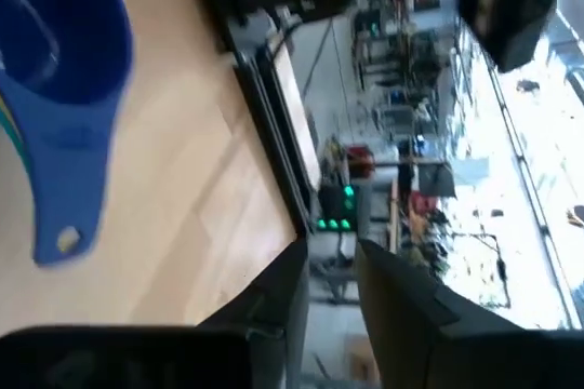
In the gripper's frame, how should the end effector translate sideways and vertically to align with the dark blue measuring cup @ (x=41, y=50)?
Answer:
14.0 centimetres to the left; 6.2 centimetres up.
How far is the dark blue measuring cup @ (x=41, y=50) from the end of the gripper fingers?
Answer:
17.8 centimetres.
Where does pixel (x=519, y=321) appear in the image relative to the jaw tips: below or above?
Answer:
Below.
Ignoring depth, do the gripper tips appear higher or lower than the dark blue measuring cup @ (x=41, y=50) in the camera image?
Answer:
Lower.
